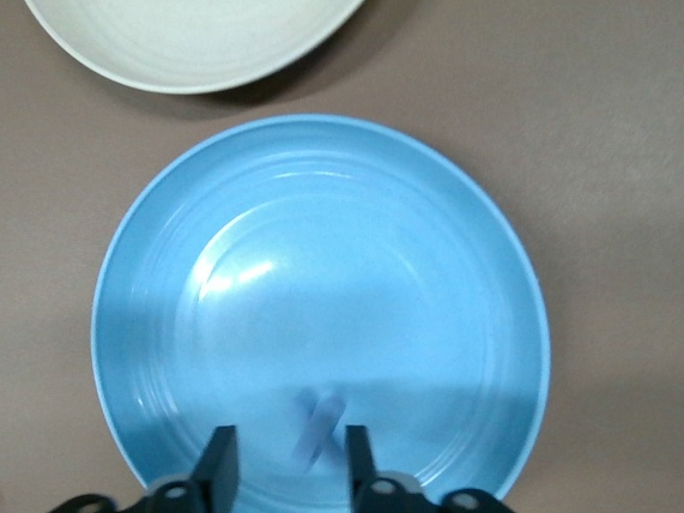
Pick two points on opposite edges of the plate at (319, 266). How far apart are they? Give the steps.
Physical span ≈ 19.9 cm
Edge pixels: (105, 415), (525, 252)
Apparent span = sqrt((525 - 105)^2 + (415 - 252)^2) = 451 px
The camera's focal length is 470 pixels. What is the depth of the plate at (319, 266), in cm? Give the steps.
Depth = focal length * physical span / apparent span = 470 * 19.9 / 451 = 20.7 cm
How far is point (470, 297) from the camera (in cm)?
19.8
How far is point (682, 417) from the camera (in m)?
0.195
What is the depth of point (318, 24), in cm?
20.3
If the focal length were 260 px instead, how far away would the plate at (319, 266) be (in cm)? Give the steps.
Depth = focal length * physical span / apparent span = 260 * 19.9 / 451 = 11.5 cm
